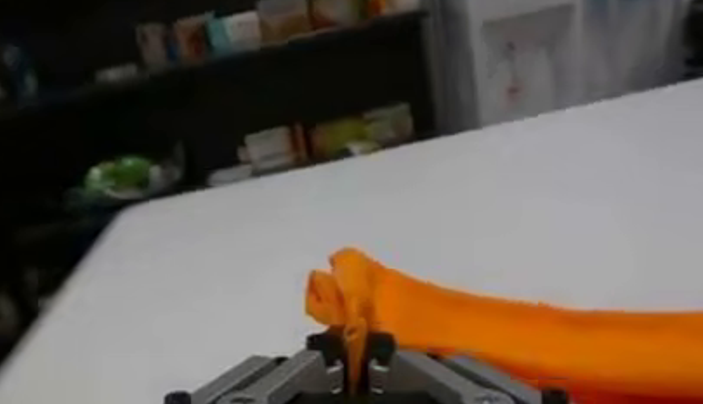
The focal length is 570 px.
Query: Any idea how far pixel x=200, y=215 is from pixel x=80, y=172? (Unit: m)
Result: ~1.446 metres
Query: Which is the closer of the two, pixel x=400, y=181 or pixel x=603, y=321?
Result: Pixel x=603, y=321
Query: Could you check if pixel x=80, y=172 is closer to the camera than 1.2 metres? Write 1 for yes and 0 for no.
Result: 0
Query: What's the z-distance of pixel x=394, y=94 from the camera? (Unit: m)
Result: ~1.830 metres
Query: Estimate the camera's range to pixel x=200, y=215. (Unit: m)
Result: ~0.591 metres
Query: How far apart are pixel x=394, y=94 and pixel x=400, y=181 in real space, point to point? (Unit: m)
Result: ~1.306 metres
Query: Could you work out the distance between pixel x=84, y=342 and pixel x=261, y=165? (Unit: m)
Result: ~1.356 metres
